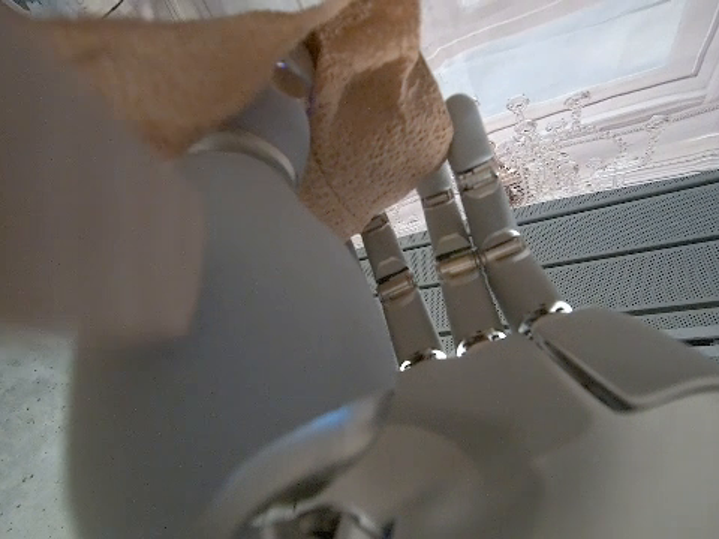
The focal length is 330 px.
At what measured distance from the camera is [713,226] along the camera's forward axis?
929mm

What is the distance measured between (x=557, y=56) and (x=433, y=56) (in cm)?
11.1

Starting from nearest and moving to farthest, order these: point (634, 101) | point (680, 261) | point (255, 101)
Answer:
point (255, 101) < point (634, 101) < point (680, 261)

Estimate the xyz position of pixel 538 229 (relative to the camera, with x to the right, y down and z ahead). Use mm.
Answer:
(677, -136, 1214)

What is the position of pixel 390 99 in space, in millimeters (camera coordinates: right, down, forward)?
(10, -50, 107)

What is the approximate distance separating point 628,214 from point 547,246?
0.868 feet

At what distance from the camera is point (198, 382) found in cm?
5.0

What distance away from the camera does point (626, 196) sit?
1.10m

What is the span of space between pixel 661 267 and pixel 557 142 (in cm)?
90.1

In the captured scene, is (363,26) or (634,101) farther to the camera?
(634,101)

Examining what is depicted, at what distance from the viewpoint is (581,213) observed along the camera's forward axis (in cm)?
115.9

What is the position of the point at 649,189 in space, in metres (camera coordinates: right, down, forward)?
(0.988, -0.250, 1.074)

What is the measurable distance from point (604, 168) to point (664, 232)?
0.88m

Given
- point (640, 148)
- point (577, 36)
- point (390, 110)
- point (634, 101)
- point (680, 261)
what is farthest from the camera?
point (680, 261)

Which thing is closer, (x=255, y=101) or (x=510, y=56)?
(x=255, y=101)

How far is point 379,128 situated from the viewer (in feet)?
0.36

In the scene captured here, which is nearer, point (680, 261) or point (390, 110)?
point (390, 110)

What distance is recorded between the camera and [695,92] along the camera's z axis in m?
0.30

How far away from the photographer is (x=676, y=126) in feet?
1.11

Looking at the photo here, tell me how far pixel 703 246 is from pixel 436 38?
115.6 centimetres

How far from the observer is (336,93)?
0.341 feet

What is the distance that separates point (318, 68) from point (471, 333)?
8.9 centimetres

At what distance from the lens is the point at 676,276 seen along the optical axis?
0.93 metres
